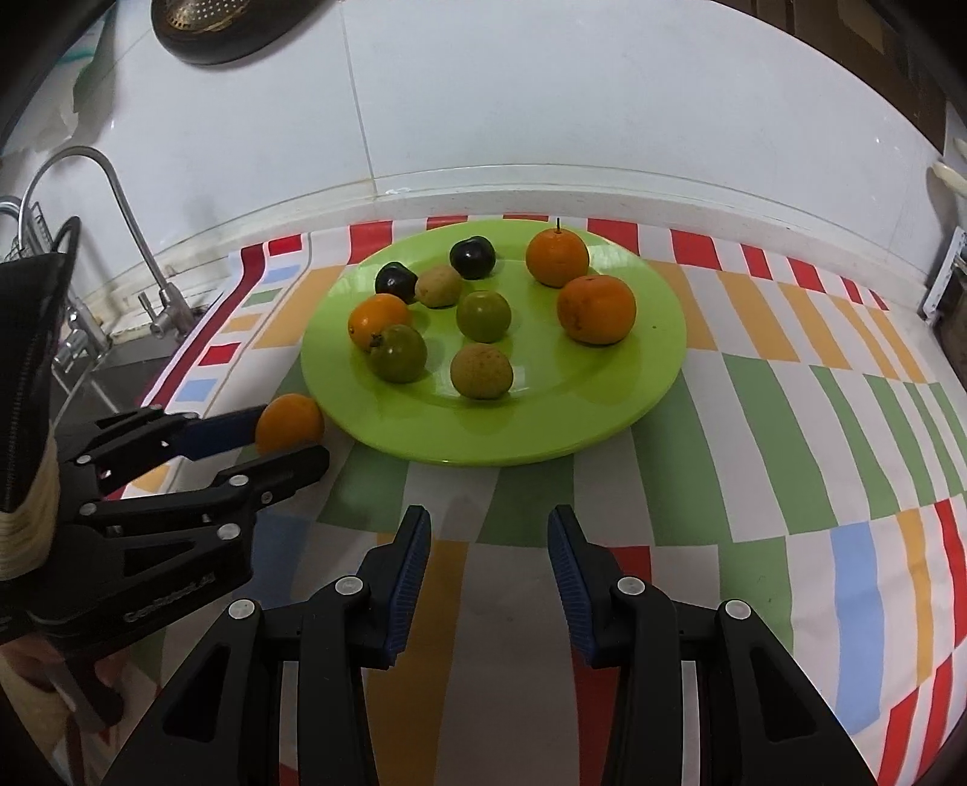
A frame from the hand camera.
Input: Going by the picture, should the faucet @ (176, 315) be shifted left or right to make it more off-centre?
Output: left
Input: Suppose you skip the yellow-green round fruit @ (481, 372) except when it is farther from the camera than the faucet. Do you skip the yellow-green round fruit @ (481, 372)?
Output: yes
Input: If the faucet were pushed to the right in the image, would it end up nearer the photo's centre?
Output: yes
